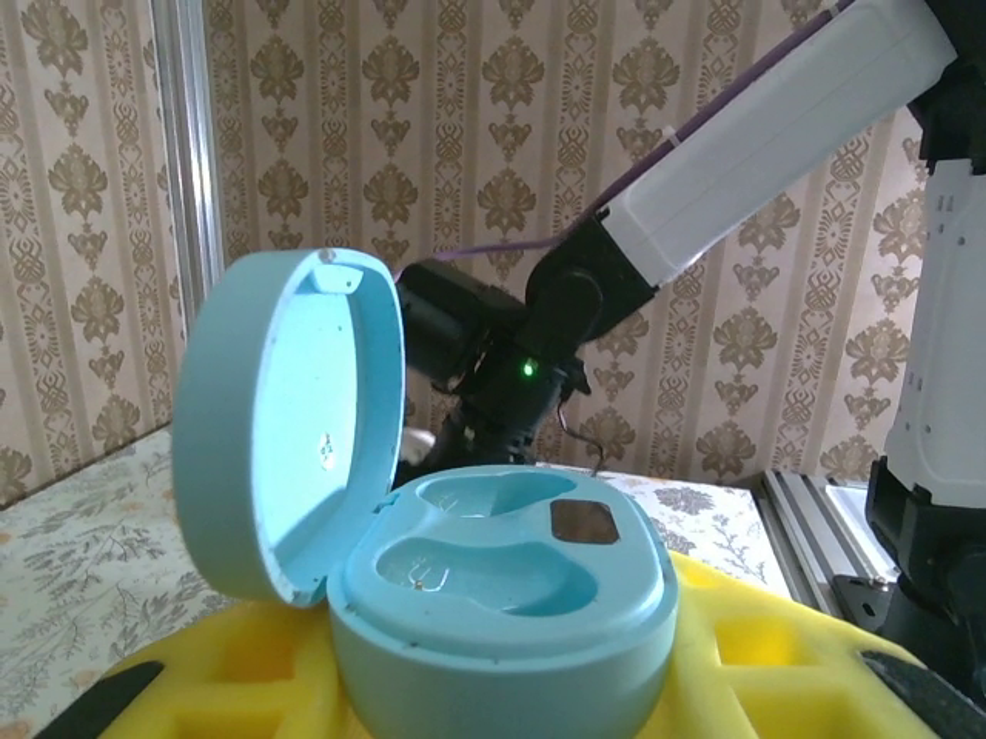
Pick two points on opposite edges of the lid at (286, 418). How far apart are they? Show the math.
Actual span: about 3.7 cm
Endpoints: (277, 600), (296, 251)
Span in pixels = sqrt((296 - 277)^2 + (600 - 251)^2) = 350 px
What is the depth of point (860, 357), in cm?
65.5
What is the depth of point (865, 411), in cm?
67.0
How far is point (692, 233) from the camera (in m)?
0.325
